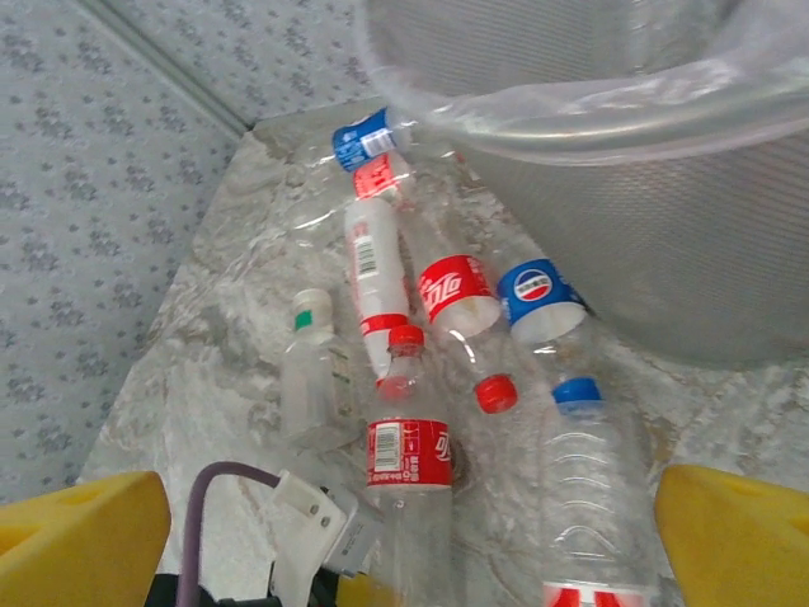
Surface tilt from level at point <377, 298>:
26 degrees
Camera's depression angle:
49 degrees
